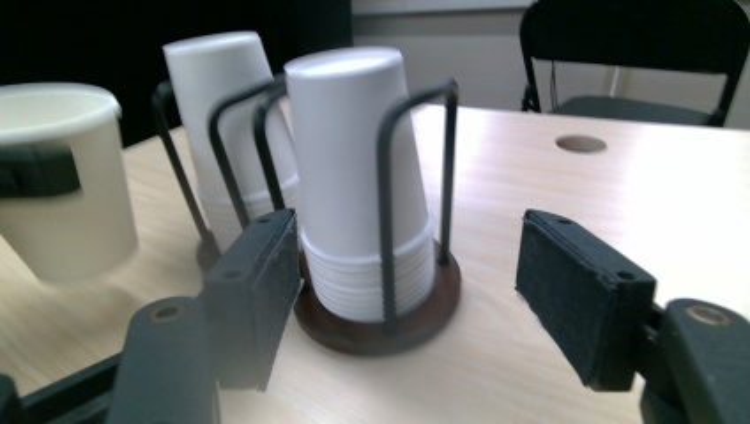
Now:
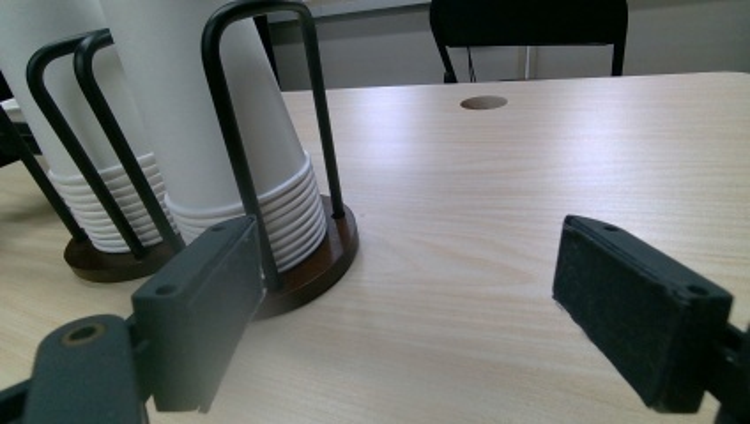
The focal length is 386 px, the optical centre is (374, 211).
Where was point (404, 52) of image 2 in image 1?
[484, 55]
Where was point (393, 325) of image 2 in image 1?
[497, 387]
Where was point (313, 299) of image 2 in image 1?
[420, 343]
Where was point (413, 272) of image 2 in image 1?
[514, 333]
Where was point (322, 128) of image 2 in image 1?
[445, 185]
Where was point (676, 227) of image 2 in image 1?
out of view
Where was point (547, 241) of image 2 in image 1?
hidden
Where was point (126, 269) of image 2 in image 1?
hidden
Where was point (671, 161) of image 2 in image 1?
out of view
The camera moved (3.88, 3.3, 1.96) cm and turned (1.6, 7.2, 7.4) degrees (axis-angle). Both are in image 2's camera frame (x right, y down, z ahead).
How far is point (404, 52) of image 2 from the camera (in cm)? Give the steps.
Match in image 1: (484, 55)
Lens distortion: small
Without the rotation = (484, 55) rotated by (-1.6, -7.2, -7.4) degrees = (413, 62)
Parallax in y = 62 − 52 = 10 px
Pixels from centre = 62 − 211 = -149 px
Depth = (focal length × move down − pixels from centre × move ahead) ÷ parallax = (386 × 3.3 − (-149) × 1.96) ÷ 10 = (1273.8 − (-292.04)) ÷ 10 = 1565.84 ÷ 10 = 156.6 cm
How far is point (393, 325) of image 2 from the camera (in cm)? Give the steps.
Match in image 1: (497, 387)
Lens distortion: small
Without the rotation = (497, 387) rotated by (-1.6, -7.2, -7.4) degrees = (468, 380)
Parallax in x = 468 − 393 = 75 px
Pixels from centre = 468 − 374 = 94 px
Depth = (focal length × move right − pixels from centre × move ahead) ÷ parallax = (386 × 3.88 − 94 × 1.96) ÷ 75 = (1497.68 − 184.24) ÷ 75 = 1313.44 ÷ 75 = 17.5 cm
